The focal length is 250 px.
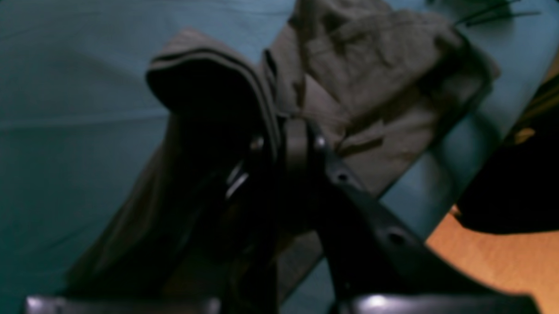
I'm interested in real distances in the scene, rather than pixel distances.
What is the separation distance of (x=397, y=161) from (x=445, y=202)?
0.193 feet

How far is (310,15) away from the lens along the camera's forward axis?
0.897 feet

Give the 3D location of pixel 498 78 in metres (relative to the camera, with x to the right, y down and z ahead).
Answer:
(0.246, -0.088, 0.274)

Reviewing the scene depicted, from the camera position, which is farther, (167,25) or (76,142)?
(167,25)

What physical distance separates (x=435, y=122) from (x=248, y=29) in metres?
0.221

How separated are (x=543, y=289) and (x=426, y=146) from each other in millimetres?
1250

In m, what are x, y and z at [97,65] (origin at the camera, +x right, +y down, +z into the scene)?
(-0.187, -0.095, 0.263)

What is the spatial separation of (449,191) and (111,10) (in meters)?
0.404

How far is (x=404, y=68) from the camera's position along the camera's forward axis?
0.820 feet

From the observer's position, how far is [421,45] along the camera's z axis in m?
0.259

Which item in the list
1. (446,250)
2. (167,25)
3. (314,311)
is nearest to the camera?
(314,311)

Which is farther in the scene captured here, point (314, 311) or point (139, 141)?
point (139, 141)

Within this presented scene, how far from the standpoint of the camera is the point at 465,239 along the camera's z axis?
0.982 m

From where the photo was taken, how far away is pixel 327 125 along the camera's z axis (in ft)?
0.777

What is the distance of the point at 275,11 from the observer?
289mm

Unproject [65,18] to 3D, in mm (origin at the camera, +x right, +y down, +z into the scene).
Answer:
(-233, -152, 279)

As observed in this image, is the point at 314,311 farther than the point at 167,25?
No

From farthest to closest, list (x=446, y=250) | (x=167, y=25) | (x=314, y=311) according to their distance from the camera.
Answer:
(x=446, y=250) > (x=167, y=25) > (x=314, y=311)

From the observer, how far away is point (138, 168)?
0.232 m

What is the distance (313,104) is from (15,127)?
282 millimetres

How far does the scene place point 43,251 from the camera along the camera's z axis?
21.0 cm

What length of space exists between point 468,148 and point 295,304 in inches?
8.87

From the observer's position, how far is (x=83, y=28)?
0.276 m
